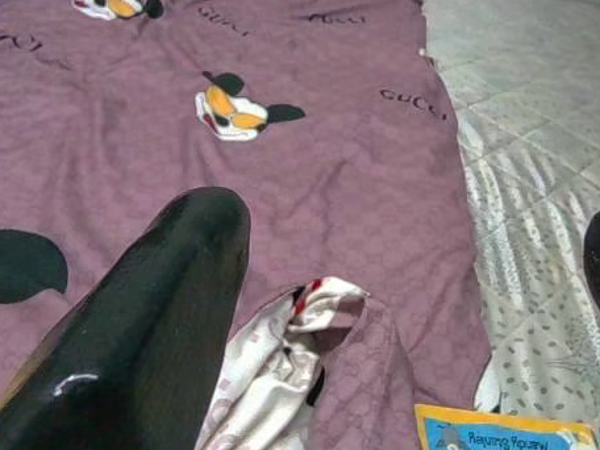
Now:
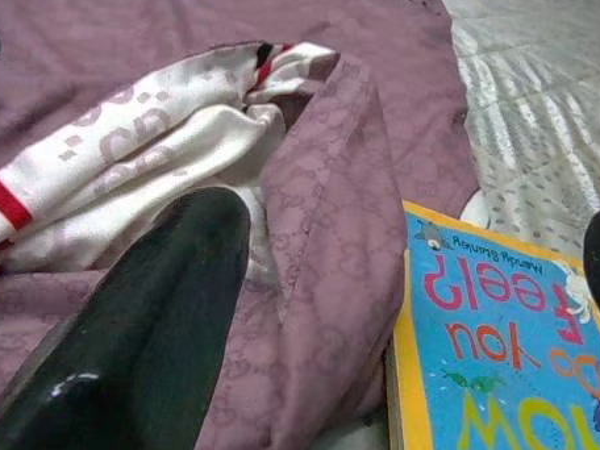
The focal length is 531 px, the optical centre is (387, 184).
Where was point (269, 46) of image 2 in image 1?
[302, 288]
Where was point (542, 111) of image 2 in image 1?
[547, 223]
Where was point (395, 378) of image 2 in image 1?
out of view
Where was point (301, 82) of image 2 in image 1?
[332, 316]
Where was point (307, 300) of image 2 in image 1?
out of view
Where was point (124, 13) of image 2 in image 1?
[163, 197]
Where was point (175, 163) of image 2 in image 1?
[239, 442]
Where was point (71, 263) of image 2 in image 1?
out of view
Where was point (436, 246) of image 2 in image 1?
out of view
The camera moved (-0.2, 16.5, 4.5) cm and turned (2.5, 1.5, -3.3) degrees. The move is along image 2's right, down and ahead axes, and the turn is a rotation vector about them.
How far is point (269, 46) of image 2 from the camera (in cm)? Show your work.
In image 1: (302, 288)
Lens distortion: small
Without the rotation = (302, 288) rotated by (-2.5, -1.5, 3.3) degrees = (280, 307)
Parallax in y = 307 − 46 = 261 px
Pixels from centre = 307 − 184 = 123 px
Depth = (focal length × move down − pixels from centre × move ahead) / parallax = (531 × 16.5 − 123 × 4.5) / 261 = (8761.5 − 553.5) / 261 = 8208 / 261 = 31.4 cm
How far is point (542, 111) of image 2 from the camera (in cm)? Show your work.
In image 1: (547, 223)
Lens distortion: small
Without the rotation = (547, 223) rotated by (-2.5, -1.5, 3.3) degrees = (529, 255)
Parallax in y = 255 − 111 = 144 px
Pixels from centre = 255 − 184 = 71 px
Depth = (focal length × move down − pixels from centre × move ahead) / parallax = (531 × 16.5 − 71 × 4.5) / 144 = (8761.5 − 319.5) / 144 = 8442 / 144 = 58.6 cm
